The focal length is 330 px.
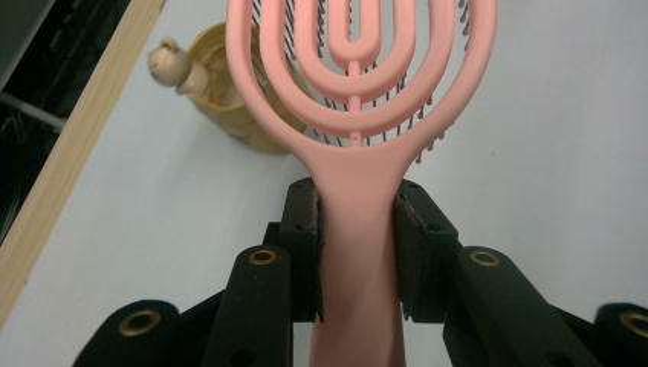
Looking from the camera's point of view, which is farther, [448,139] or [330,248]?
[448,139]

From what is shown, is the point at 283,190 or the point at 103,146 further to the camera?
the point at 103,146

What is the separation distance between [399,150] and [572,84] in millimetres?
213

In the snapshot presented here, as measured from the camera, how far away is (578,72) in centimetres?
22.6

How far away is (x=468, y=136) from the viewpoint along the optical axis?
0.772 ft

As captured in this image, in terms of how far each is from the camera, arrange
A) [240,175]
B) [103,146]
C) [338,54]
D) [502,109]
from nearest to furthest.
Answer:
[338,54], [502,109], [240,175], [103,146]

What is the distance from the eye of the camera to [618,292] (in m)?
0.185

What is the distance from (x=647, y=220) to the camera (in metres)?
0.191

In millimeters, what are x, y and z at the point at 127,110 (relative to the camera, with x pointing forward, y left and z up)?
(347, 207, 76)

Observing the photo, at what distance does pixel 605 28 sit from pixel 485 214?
6.21 inches

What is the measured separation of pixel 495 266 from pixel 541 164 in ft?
0.607

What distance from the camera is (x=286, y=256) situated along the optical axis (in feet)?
0.232

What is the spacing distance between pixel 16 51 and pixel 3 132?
330mm

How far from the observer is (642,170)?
199 mm

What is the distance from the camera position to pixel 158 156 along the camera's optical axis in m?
0.315

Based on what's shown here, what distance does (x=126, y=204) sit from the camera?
310 millimetres

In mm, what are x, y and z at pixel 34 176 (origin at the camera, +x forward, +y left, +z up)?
(1260, 1110, 27)
